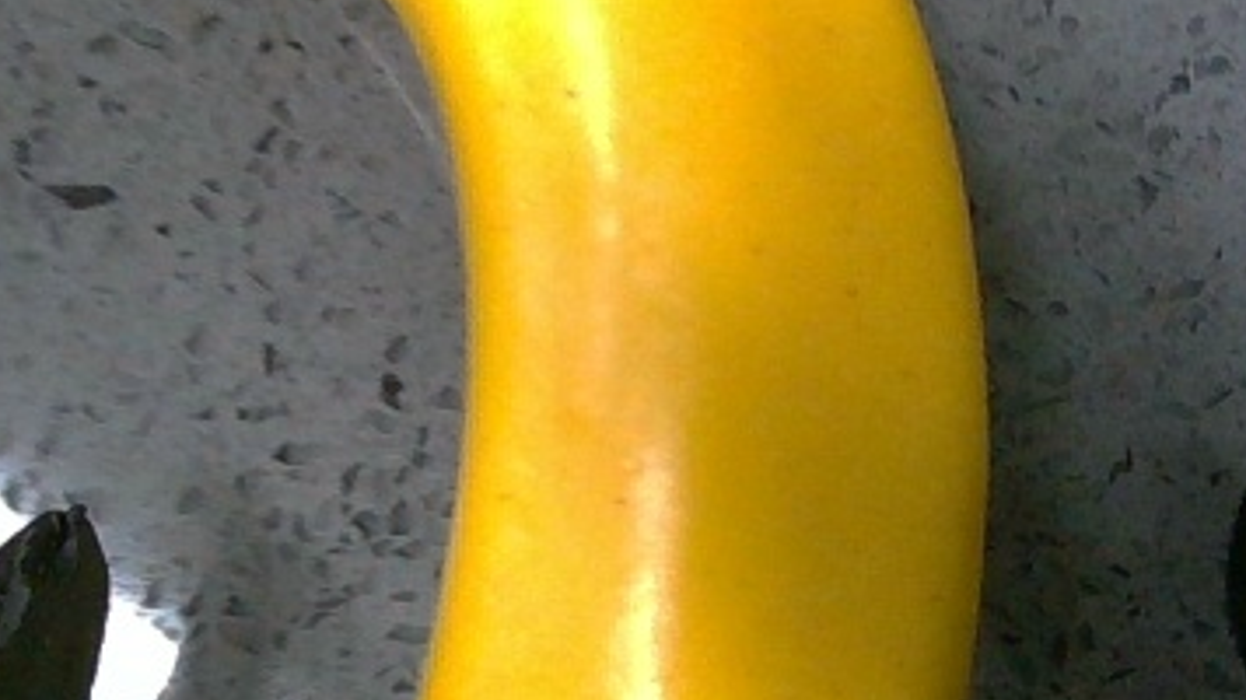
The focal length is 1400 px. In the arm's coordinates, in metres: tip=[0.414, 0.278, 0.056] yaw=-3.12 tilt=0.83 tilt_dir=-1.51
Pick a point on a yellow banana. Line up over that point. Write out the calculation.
Yellow banana: at (617, 246)
Going straight down, the gripper lands at: (622, 539)
Offset right in the image ~ -0.001 m
Offset up in the image ~ 0.018 m
Image right, in the arm's axes = (cos(yaw), sin(yaw)) = (cos(-3.12), sin(-3.12)) = (-1.000, -0.022)
Image up, in the arm's axes = (-sin(yaw), cos(yaw)) = (0.022, -1.000)
Move = offset right * image right + offset up * image up = -0.001 * (-1.000, -0.022) + 0.018 * (0.022, -1.000) = (0.001, -0.018) m
Target = tip + move = (0.414, 0.278) + (0.001, -0.018) = (0.415, 0.260) m
Length of the move = sqrt(0.001**2 + (-0.018)**2) = 0.018 m
Lined up before moving (within 0.02 m)? 0.018 < 0.02, so yes
